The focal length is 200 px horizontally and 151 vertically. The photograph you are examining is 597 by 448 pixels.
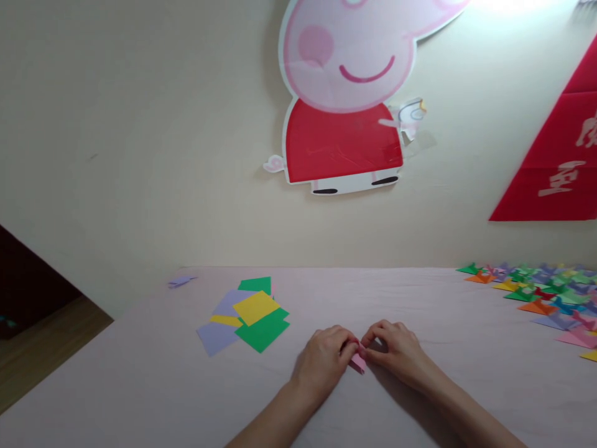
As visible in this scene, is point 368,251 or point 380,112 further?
point 368,251

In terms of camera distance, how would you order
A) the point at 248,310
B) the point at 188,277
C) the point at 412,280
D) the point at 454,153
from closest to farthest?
1. the point at 454,153
2. the point at 248,310
3. the point at 412,280
4. the point at 188,277

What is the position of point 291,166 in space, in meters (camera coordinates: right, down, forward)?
(-0.014, -0.163, 0.422)

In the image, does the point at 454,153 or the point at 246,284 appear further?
the point at 246,284

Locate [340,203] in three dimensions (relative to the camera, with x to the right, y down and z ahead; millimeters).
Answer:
(101, -63, 463)

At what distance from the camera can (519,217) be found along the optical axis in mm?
455

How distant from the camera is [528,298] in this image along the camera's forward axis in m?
0.432

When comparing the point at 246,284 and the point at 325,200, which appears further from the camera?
the point at 246,284

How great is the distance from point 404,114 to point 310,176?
21.4 cm

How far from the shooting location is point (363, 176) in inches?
16.42

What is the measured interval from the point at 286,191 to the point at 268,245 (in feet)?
0.718

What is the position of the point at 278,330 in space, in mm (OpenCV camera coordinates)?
(-40, 293, 401)

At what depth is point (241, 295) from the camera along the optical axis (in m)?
0.511

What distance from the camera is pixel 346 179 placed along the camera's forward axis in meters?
0.424

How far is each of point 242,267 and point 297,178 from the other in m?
0.405

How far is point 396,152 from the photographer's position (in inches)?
14.94

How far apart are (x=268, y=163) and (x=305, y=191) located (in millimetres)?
110

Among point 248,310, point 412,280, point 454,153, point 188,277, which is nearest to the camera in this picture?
point 454,153

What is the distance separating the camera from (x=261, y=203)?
489 millimetres

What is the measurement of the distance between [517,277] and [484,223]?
218mm

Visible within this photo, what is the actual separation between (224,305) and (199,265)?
21.6 cm

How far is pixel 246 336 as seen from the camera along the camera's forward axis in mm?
391

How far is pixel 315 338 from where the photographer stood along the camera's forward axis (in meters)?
0.323
